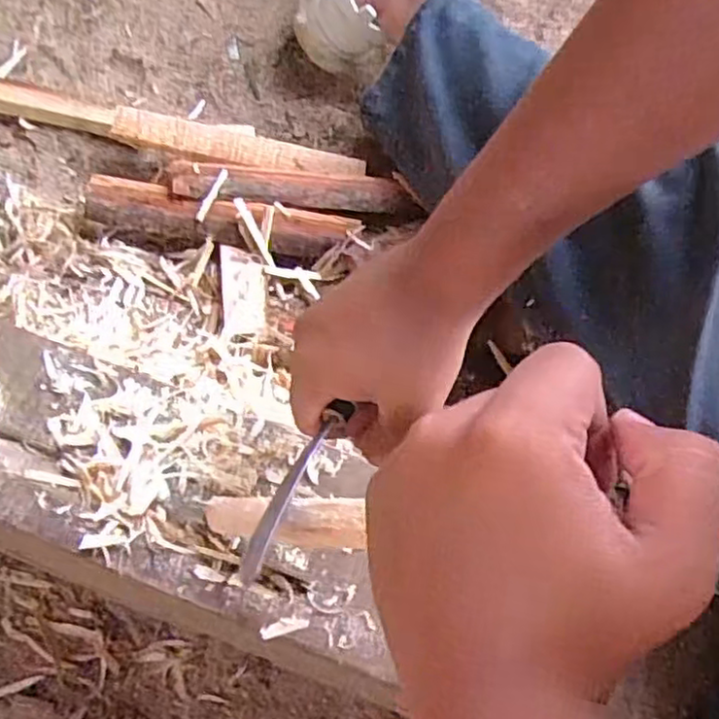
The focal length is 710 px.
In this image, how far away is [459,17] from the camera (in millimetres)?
630

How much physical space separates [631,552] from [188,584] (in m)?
0.275

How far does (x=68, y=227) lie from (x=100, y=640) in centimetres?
35.5

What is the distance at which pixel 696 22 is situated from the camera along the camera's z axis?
0.909ft

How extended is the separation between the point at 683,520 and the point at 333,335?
20.0 centimetres

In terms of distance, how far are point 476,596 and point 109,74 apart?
0.719 metres

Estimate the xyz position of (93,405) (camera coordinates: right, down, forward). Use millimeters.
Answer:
(-166, 29, 442)

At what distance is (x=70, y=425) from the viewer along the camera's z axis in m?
0.434

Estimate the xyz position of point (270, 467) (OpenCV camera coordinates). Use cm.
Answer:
(-5.4, 6.6, 43.2)

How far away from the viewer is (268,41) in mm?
757

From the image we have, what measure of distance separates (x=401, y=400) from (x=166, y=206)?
14.34 inches

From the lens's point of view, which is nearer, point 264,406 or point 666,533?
point 666,533

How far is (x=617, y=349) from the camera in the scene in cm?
46.6

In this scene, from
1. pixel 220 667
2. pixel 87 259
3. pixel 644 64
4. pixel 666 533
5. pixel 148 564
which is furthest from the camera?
pixel 87 259

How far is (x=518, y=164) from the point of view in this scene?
0.311 metres

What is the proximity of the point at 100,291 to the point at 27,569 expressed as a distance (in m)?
0.235

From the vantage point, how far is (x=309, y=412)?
371mm

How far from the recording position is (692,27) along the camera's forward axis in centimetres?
27.8

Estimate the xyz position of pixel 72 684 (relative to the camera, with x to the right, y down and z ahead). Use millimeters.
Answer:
(-199, 225, 491)

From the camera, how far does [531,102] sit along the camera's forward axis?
0.300 m

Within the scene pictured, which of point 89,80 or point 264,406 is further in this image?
point 89,80

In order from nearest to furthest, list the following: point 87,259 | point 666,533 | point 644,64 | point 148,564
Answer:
point 666,533, point 644,64, point 148,564, point 87,259

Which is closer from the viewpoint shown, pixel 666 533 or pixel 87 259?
pixel 666 533
